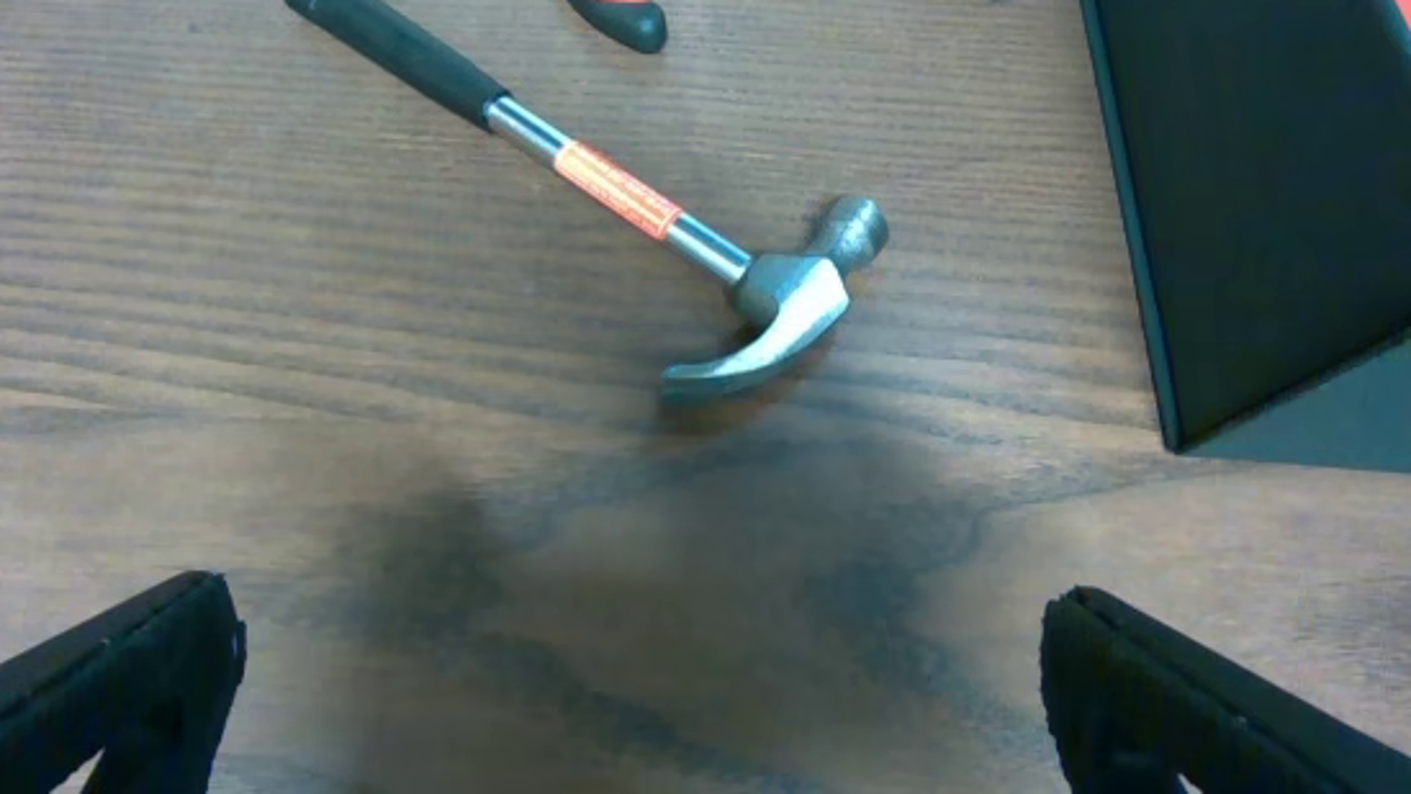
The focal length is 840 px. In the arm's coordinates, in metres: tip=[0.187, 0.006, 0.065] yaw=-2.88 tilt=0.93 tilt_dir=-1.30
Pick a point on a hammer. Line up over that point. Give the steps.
Hammer: pixel (785, 289)
Spot straight below the gripper: (644, 684)
Gap right in the image ≈ 0.029 m
Gap up in the image ≈ 0.078 m
Image right, in the arm's axes = (cos(yaw), sin(yaw)) = (cos(-2.88), sin(-2.88)) = (-0.966, -0.259)
Image up, in the arm's axes = (-sin(yaw), cos(yaw)) = (0.259, -0.966)
Move = gap right * image right + gap up * image up = 0.029 * (-0.966, -0.259) + 0.078 * (0.259, -0.966) = (-0.008, -0.083) m
Goal = tip + move = (0.187, 0.006) + (-0.008, -0.083) = (0.179, -0.077) m
Length of the move = sqrt((-0.008)^2 + (-0.083)^2) = 0.083 m
Lined up before the move (within 0.02 m)? 0.083 >= 0.02, so no
